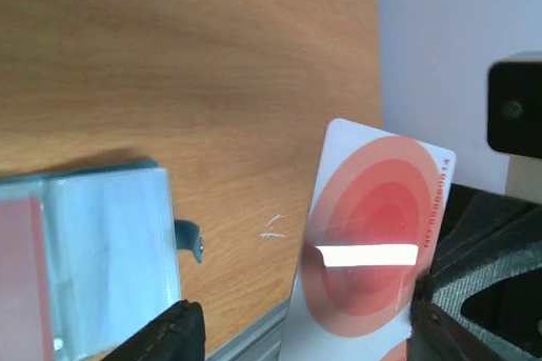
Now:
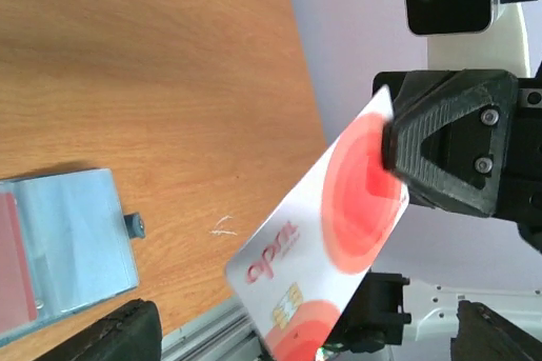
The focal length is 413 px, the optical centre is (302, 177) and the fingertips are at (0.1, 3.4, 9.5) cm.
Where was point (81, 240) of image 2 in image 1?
[120, 261]
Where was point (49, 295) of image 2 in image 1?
[72, 331]
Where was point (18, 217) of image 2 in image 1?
[43, 229]
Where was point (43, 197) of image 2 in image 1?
[79, 204]
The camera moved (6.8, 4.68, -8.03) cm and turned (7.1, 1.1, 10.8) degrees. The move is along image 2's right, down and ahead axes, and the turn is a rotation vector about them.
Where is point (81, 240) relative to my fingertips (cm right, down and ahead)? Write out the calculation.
Same point in image 1: (120, 261)
Lens distortion: small
Corrected for the turn = (120, 261) rotated by (-7.1, -1.1, -10.8) degrees = (128, 352)
Disparity in y = 352 - 240 = 112 px
Pixels from centre = 352 - 177 = 175 px
Depth = (focal length × move down - pixels from centre × move ahead) / disparity = (413 × 4.68 - 175 × (-8.03)) / 112 = (1932.84 - (-1405.25)) / 112 = 3338.09 / 112 = 29.8 cm
Right of the camera ≈ -16.1 cm
Down from the camera ≈ 4.6 cm
Offset = (right, down, depth) - fingertips = (-16.1, 4.6, 29.8) - (0.1, 3.4, 9.5) = (-16.2, 1.2, 20.3) cm
Between the fingers? no
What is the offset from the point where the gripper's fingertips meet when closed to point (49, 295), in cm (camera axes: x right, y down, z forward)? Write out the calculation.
Same point in image 1: (72, 331)
Lens distortion: small
Corrected for the turn = (72, 331) rotated by (-7.1, -1.1, -10.8) degrees = (87, 440)
Disparity in y = 440 - 295 = 145 px
Pixels from centre = 440 - 177 = 263 px
Depth = (focal length × move down - pixels from centre × move ahead) / disparity = (413 × 4.68 - 263 × (-8.03)) / 145 = (1932.84 - (-2111.89)) / 145 = 4044.73 / 145 = 27.9 cm
Right of the camera ≈ -17.3 cm
Down from the camera ≈ 8.0 cm
Offset = (right, down, depth) - fingertips = (-17.3, 8.0, 27.9) - (0.1, 3.4, 9.5) = (-17.4, 4.6, 18.4) cm
Between the fingers? no
